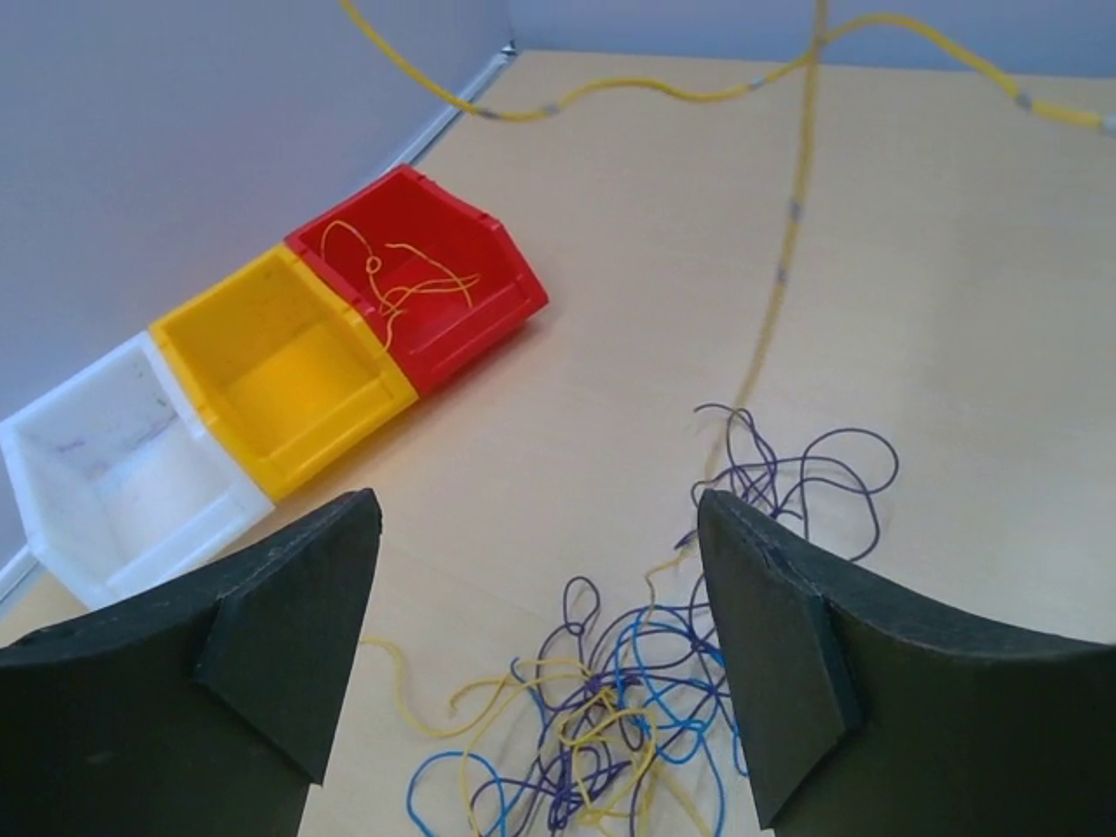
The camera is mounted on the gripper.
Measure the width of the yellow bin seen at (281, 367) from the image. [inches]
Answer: ~4.7 in
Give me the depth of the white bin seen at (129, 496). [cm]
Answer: ~52.0 cm
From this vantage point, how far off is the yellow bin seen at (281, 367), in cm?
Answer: ~56.8 cm
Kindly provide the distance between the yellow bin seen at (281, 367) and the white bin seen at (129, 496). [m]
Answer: ~0.150 m
